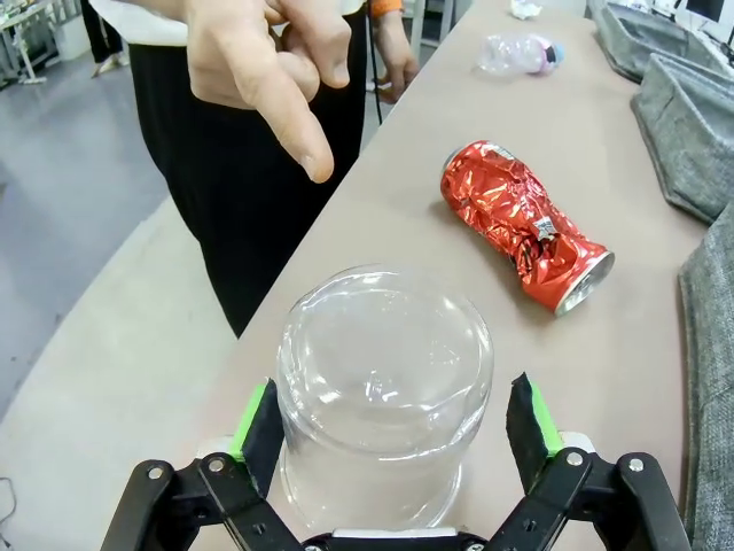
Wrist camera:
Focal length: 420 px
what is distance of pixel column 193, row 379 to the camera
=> around 1195 millimeters
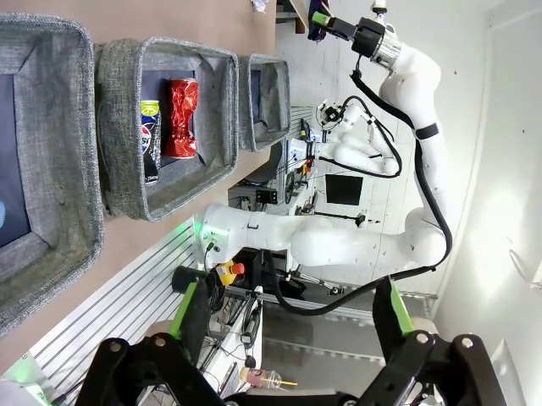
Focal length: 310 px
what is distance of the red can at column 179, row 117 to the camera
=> around 439 millimeters
